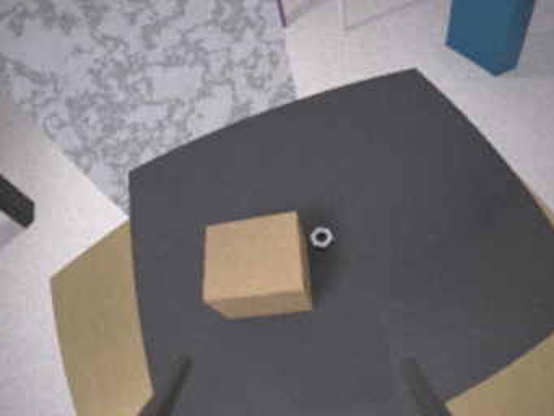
How far across, left or right, is the nut at x=322, y=244 from the jaws?
right 2.0 cm
You're trying to reach the box at x=257, y=267. Move left or right?
left
In order to align with point x=491, y=348, should the arm translate left or right?
right
Sideways distance, fingertips to point x=251, y=353?
left 3.7 cm
Give me the range from the camera to the nut at x=322, y=244.
25.9 cm
Still short of the box at x=257, y=267 after the jaws advance 30 cm straight ahead? Return a boolean.
false
